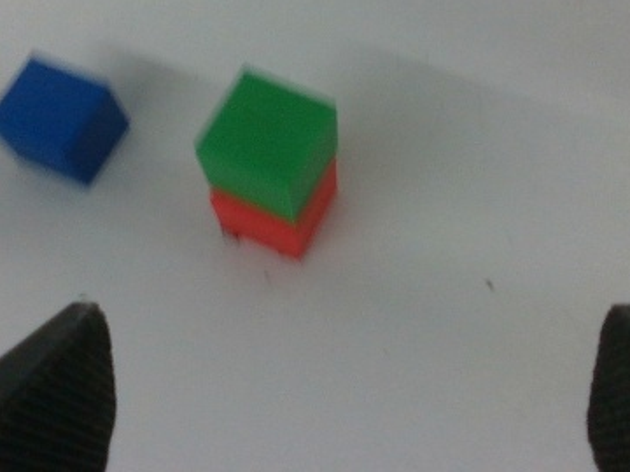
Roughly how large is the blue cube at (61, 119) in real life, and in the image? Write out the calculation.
Actual span ≈ 6.5 cm
Endpoints: (10, 85), (109, 151)
Span in pixels = √((109 − 10)² + (151 − 85)²) = 119 px
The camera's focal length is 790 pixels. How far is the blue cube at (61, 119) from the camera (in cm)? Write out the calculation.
Distance = focal length × actual span / span in pixels = 790 × 6.5 / 119 = 43.2 cm
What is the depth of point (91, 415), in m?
0.11
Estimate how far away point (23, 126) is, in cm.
42.9
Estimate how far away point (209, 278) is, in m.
0.44
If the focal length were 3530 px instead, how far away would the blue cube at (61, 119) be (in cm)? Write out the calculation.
Distance = focal length × actual span / span in pixels = 3530 × 6.5 / 119 = 192.8 cm
